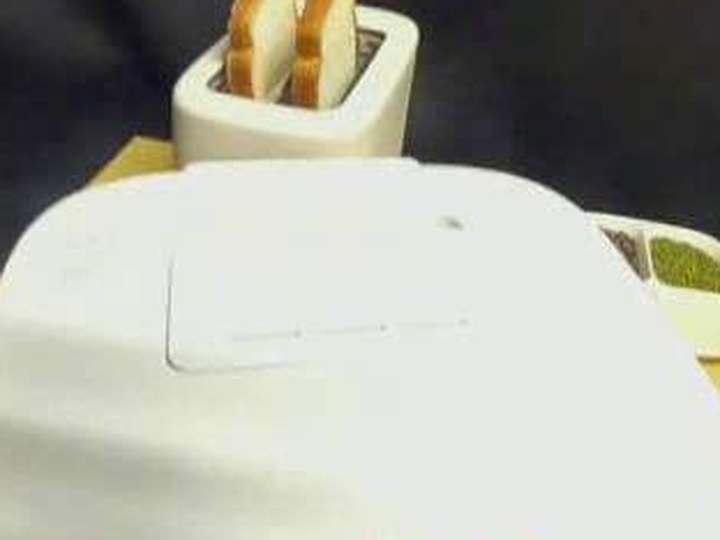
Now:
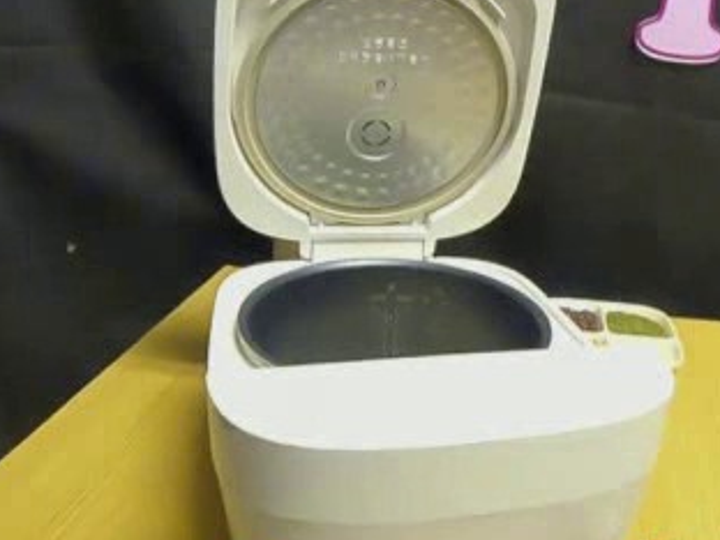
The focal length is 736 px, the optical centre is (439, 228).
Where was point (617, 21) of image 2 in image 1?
out of view
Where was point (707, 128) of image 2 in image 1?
out of view
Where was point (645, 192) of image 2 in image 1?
[717, 77]
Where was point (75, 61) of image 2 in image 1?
out of view
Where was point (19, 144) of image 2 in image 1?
out of view
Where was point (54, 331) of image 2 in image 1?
out of view
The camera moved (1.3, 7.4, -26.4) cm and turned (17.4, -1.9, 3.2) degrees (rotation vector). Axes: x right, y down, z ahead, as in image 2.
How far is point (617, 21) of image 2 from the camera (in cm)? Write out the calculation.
In image 1: out of view, so can't triangulate
Depth ≈ 85.2 cm
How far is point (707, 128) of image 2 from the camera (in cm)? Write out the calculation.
In image 1: out of view, so can't triangulate
Depth ≈ 87.6 cm
